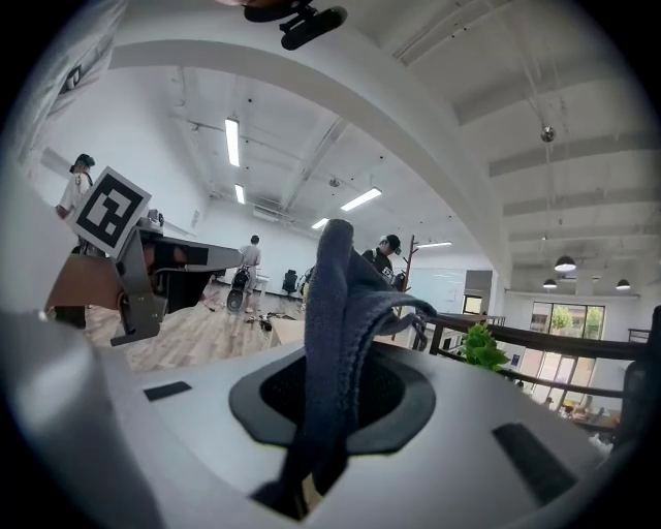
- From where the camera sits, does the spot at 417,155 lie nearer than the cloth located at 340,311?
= No.
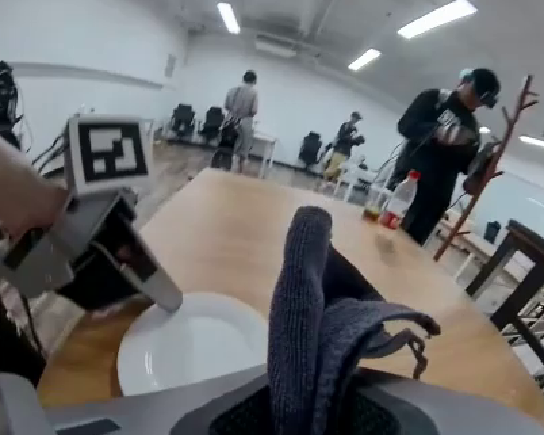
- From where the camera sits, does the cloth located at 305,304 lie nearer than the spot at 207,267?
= Yes.
